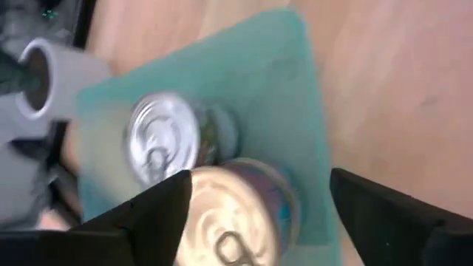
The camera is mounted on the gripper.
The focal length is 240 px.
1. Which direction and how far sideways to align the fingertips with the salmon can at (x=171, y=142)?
left 6.5 centimetres
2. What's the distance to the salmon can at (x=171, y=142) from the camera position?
19.7 centimetres
